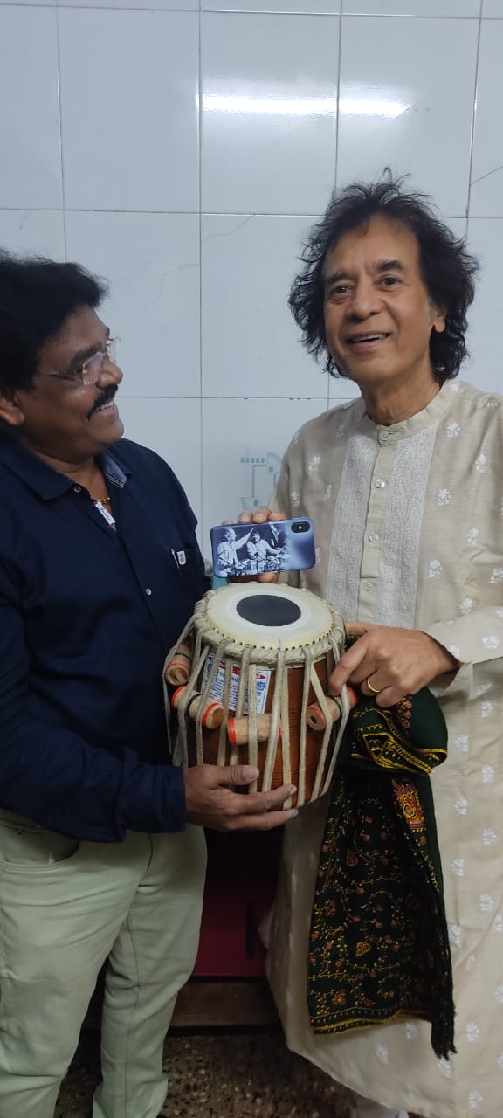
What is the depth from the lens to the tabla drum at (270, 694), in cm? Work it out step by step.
Edges: (258, 583), (258, 791)
Physical span across the view ≈ 25.6 cm
Apparent span = 791 - 583 = 208 px
Focal length ≈ 650 px
Distance = focal length * physical span / apparent span = 650 * 25.6 / 208 = 80.0 cm
